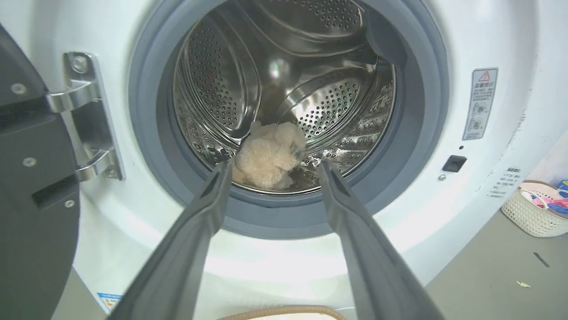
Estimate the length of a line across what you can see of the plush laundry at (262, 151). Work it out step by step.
Real span ≈ 12.8 cm
Opposite edges: (241, 146), (300, 162)
Span in pixels = √((300 - 241)² + (162 - 146)²) = 61 px
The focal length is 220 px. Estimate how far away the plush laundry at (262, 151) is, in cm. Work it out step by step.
Distance = focal length × real span / span in pixels = 220 × 12.8 / 61 = 46.2 cm
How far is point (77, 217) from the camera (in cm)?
21.0
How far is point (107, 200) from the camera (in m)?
0.265
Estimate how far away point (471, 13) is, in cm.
17.6
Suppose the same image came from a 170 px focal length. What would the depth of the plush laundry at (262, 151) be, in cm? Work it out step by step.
Distance = focal length × real span / span in pixels = 170 × 12.8 / 61 = 35.7 cm
